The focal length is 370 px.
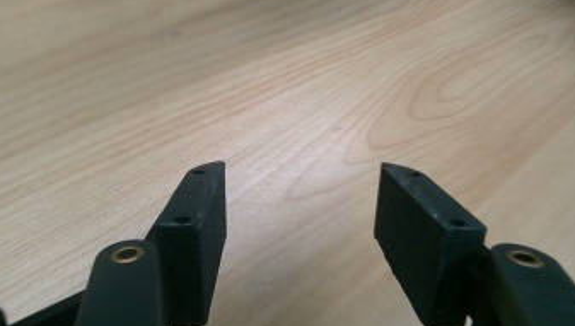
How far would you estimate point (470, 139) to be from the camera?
17.6 cm

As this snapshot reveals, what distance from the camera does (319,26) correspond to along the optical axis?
216 mm

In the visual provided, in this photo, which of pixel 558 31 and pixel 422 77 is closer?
pixel 422 77

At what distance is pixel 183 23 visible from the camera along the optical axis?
0.203 meters

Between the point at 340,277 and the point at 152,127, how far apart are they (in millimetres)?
98

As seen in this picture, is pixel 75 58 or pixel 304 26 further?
pixel 304 26

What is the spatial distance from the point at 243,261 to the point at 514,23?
0.235 meters

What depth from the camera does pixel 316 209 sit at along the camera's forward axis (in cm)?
14.3

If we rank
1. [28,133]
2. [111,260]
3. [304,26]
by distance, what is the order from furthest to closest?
[304,26], [28,133], [111,260]

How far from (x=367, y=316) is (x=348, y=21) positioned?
0.553ft

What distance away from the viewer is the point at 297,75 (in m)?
0.188

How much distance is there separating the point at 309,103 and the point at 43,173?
4.59 inches

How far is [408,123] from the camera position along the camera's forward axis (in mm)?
177

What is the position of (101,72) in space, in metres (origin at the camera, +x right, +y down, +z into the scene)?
(-0.089, -0.043, 0.173)

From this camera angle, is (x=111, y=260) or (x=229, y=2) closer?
(x=111, y=260)

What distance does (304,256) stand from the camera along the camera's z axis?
5.15 inches

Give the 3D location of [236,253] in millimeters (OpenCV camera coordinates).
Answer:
(-18, 32, 128)

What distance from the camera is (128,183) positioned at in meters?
0.139

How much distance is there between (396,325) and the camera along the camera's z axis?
0.120 meters

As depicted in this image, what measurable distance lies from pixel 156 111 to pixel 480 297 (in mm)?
141

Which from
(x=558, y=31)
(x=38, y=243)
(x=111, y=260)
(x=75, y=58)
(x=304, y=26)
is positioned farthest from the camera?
(x=558, y=31)

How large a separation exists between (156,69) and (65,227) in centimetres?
8.8

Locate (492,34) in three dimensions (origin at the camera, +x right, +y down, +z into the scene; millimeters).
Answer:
(124, -78, 233)
